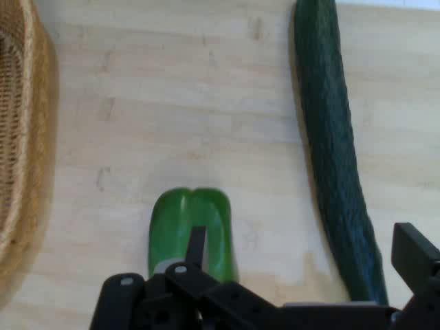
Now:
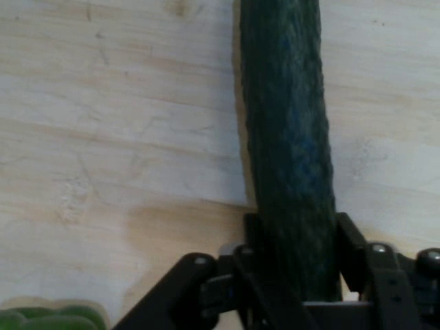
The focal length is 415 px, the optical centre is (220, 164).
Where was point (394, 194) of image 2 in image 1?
[391, 133]
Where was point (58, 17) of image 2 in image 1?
[187, 45]
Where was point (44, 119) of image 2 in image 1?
[182, 102]
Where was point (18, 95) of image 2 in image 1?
[167, 89]
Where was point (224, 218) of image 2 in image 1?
[289, 151]
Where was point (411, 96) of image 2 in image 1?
[399, 76]
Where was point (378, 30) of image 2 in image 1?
[376, 40]
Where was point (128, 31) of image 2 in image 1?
[228, 50]
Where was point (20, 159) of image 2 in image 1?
[171, 124]
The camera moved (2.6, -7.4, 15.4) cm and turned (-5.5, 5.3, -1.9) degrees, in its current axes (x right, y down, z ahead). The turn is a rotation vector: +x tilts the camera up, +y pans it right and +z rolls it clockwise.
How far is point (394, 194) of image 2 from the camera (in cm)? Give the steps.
In image 1: (391, 133)
Lens distortion: small
Corrected for the turn = (391, 133) rotated by (5.5, -5.3, 1.9) degrees = (351, 99)
Shift in y = 99 - 194 = -95 px
Pixels from centre = 99 - 164 = -65 px
Depth = (focal length * move down - pixels from centre * move ahead) / shift = (415 * (-7.4) - (-65) * 15.4) / (-95) = (-3071 - (-1001)) / (-95) = -2070 / (-95) = 21.8 cm
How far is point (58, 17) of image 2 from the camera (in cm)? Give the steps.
In image 1: (187, 45)
Lens distortion: small
Corrected for the turn = (187, 45) rotated by (5.5, -5.3, 1.9) degrees = (151, -3)
Shift in x = 151 - 58 = 93 px
Pixels from centre = 151 - 220 = -69 px
Depth = (focal length * move right - pixels from centre * move ahead) / shift = (415 * 2.6 - (-69) * 15.4) / 93 = (1079 - (-1062.6)) / 93 = 2141.6 / 93 = 23.0 cm
